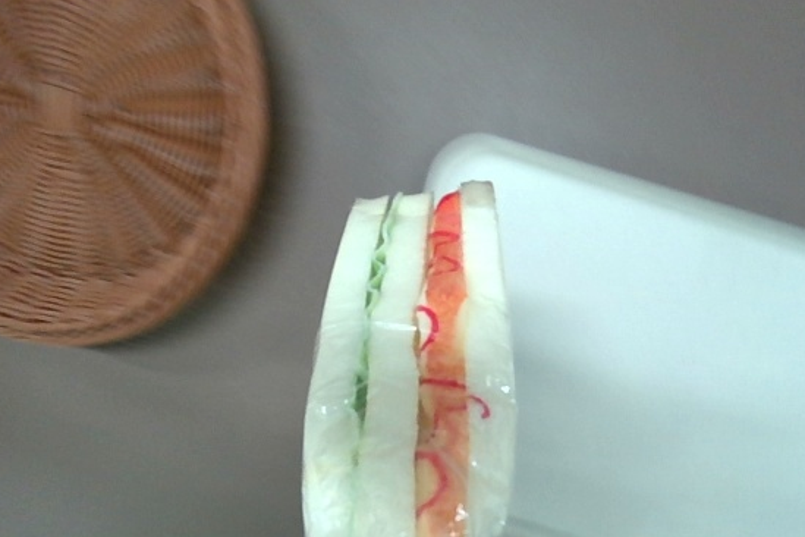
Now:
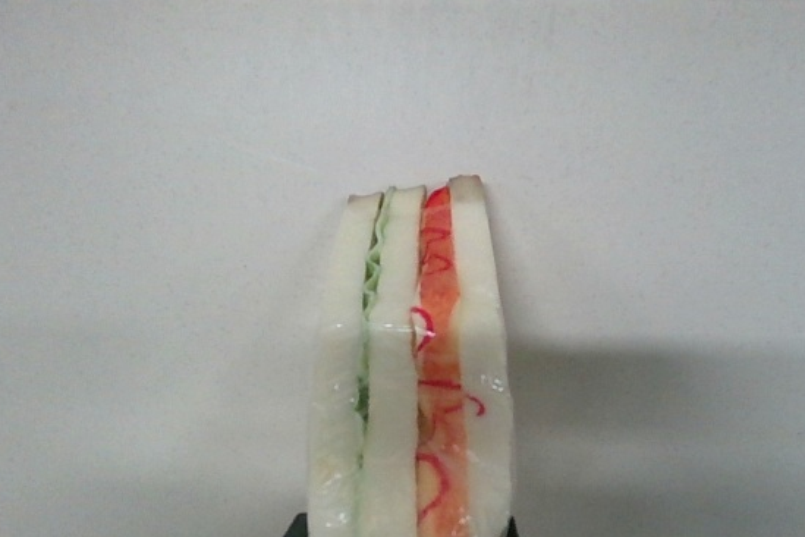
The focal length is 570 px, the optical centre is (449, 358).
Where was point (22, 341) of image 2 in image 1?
hidden
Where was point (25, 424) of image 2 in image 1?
hidden
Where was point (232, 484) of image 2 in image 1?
[534, 434]
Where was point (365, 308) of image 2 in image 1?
moved
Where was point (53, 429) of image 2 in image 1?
hidden
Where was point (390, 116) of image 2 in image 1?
[687, 275]
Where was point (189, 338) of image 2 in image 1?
[542, 354]
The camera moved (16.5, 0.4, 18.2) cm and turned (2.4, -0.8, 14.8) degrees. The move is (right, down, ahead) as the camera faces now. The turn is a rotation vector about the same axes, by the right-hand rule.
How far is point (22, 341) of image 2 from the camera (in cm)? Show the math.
Same point in image 1: hidden, so can't triangulate
Depth ≈ 21.3 cm
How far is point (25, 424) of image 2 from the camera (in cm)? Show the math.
Same point in image 1: hidden, so can't triangulate
Depth ≈ 21.9 cm
